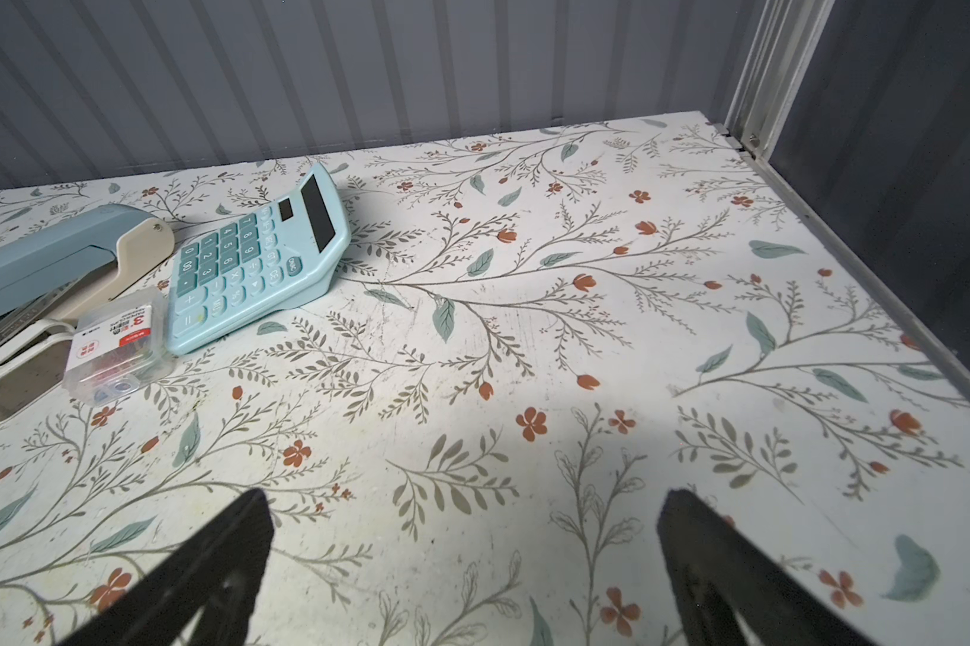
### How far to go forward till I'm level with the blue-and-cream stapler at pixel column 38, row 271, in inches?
7.6 inches

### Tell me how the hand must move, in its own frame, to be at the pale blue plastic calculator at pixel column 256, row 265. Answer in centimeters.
16.0 centimeters left, then 3.1 centimeters down, then 20.5 centimeters forward

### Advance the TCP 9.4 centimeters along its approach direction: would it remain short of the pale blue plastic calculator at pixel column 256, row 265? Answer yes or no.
yes

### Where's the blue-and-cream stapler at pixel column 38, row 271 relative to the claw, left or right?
left

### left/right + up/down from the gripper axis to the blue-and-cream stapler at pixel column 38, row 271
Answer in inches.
12.2 inches left, then 1.2 inches down

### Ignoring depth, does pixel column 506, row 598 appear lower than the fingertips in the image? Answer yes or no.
yes

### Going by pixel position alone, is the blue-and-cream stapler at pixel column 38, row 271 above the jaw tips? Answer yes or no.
yes

